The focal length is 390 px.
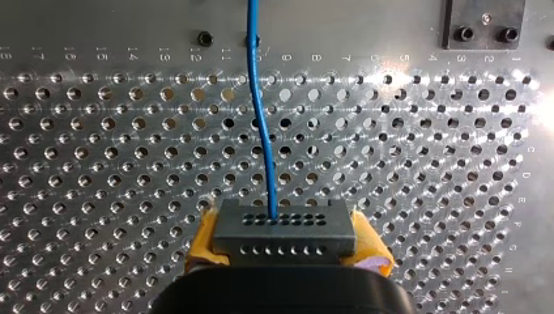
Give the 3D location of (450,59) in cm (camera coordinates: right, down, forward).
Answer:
(11.8, -7.4, 27.1)

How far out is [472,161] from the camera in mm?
292

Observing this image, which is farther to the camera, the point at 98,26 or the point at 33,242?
the point at 33,242

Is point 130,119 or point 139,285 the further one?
point 139,285

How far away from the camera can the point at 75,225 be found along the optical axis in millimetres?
285

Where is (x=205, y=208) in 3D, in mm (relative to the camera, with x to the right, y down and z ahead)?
(-53, 30, 288)

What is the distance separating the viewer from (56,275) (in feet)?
0.968

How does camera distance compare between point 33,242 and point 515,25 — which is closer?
point 515,25

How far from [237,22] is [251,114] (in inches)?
2.35

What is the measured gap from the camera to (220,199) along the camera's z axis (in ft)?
0.943

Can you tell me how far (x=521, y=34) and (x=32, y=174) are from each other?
350 mm

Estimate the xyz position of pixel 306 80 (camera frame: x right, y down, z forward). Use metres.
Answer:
(0.019, -0.060, 0.268)

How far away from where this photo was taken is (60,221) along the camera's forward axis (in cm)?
28.3

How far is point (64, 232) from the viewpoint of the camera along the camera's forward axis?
0.288 meters

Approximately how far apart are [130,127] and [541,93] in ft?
0.954

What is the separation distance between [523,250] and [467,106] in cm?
12.9

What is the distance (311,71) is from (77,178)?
178 mm

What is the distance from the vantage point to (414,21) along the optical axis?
263mm

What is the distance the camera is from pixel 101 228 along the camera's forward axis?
0.287m

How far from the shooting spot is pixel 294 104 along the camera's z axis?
10.71 inches

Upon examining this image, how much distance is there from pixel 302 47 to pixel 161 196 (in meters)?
0.144
